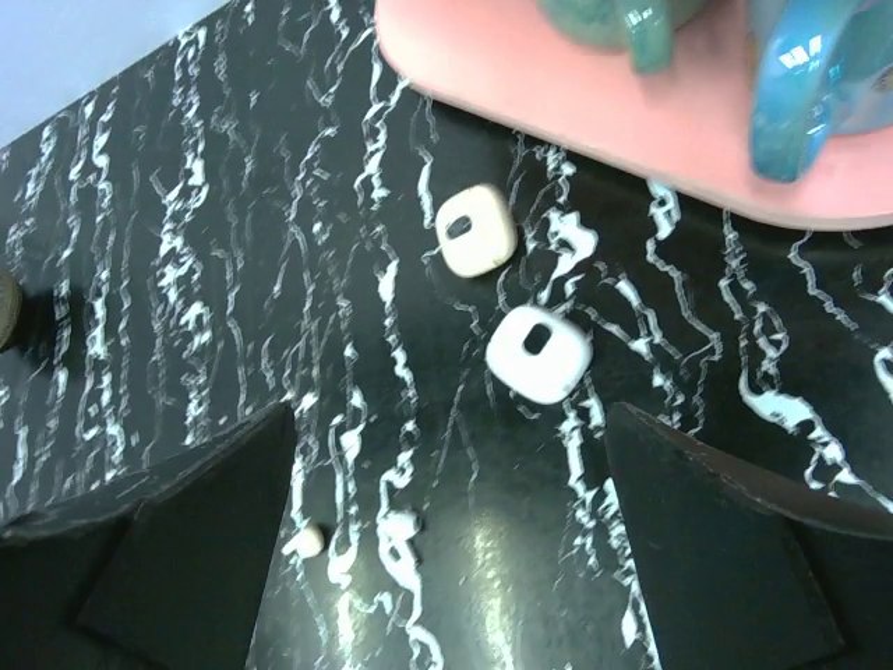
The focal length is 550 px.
How big is the sideways gap from the hand to the white charging case near (537, 352), and which way?
[1] 0.047 meters to the left
[2] 0.047 meters to the right
[2]
How close are the fingertips to the blue butterfly-print mug near (823, 52), distance-wise?
[1] 0.073 meters
[2] 0.155 meters
[2]
Would the white charging case near (537, 352) remain out ahead of the end effector after it moves 0.042 meters forward?
[1] Yes
[2] No
[1]
